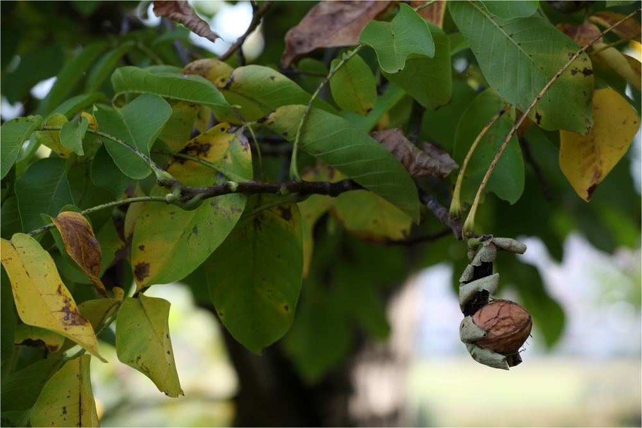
> Report the depth value at the leaf stem seen at x=104, y=206. A rough figure will do. Say it as you would aloud.
twenty-four inches
> Report the depth value at the green leaf seen at x=198, y=223. A rough figure will do. Say it as you would aloud.
twenty-six inches
> Report the depth value at the brown nut shell seen at x=503, y=326. A rough figure will do. Say it as you would aloud.
twenty-two inches
